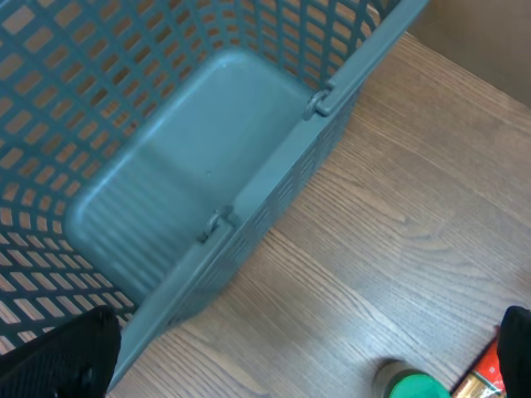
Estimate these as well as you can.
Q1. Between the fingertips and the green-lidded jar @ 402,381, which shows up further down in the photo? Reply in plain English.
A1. In the photo, the green-lidded jar @ 402,381 appears further down.

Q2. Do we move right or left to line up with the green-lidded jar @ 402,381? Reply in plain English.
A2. Right, judging by the image.

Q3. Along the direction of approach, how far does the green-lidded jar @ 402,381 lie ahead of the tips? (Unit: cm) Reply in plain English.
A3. Around 16.8 centimetres to go.

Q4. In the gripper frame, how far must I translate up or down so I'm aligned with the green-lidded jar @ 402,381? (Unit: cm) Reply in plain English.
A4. Nudge it 24.5 centimetres down.

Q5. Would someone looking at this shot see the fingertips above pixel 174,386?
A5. Yes.

